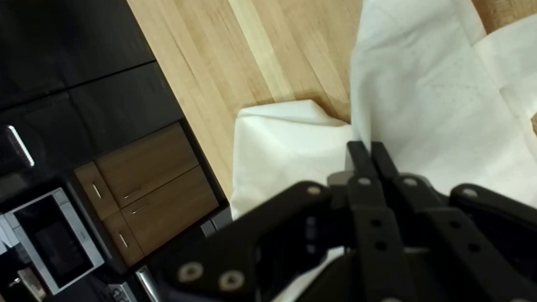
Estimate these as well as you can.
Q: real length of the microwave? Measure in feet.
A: approximately 1.8 feet
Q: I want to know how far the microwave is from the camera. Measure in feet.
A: approximately 6.9 feet
